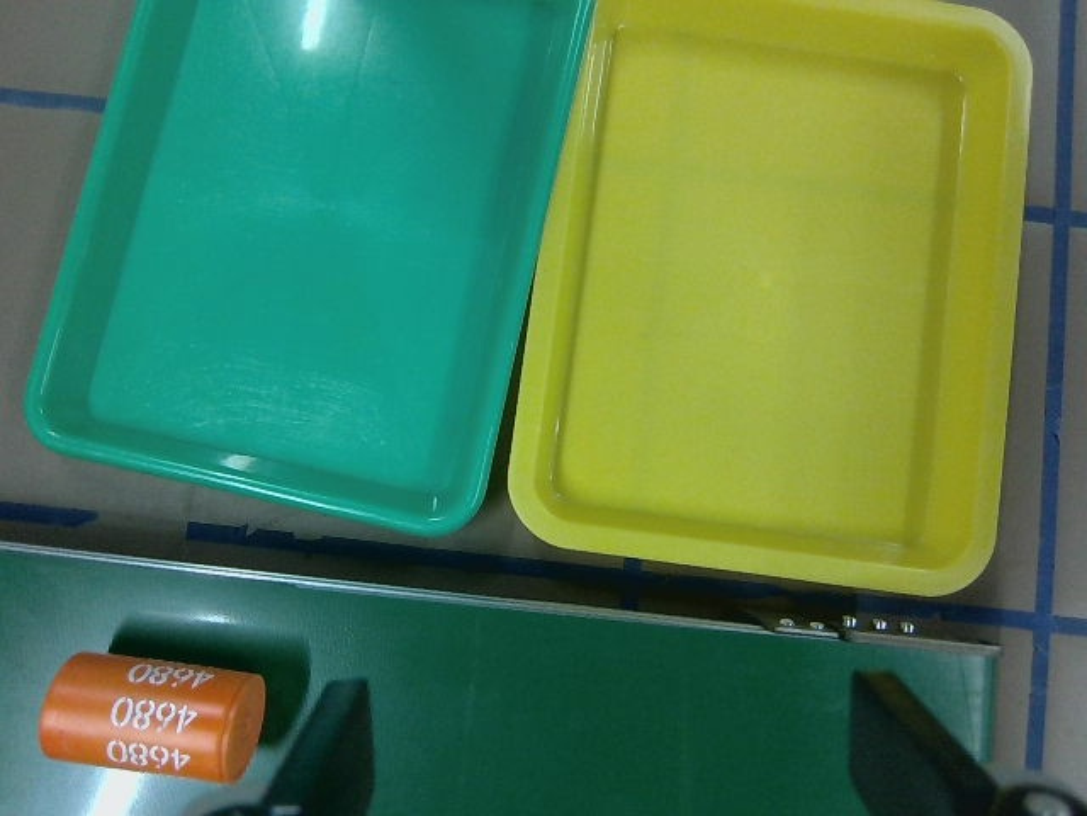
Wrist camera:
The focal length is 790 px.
front-most of the shallow yellow plastic tray, the orange cylinder: the orange cylinder
the orange cylinder size along longest axis: 0.091 metres
